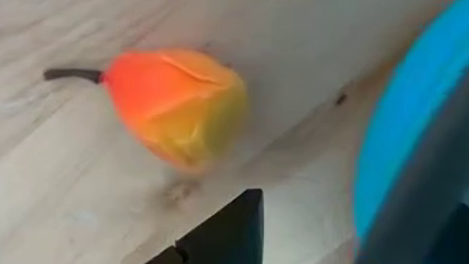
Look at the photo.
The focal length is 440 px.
### For the small orange fruit located at (175, 110), what's the left/right correction for the gripper?
(a) right 38 millimetres (b) left 38 millimetres
b

### Give the up/down error between the gripper's forward axis and the small orange fruit located at (175, 110), measured in the wrist camera view.
(a) up 24 millimetres (b) down 24 millimetres
a

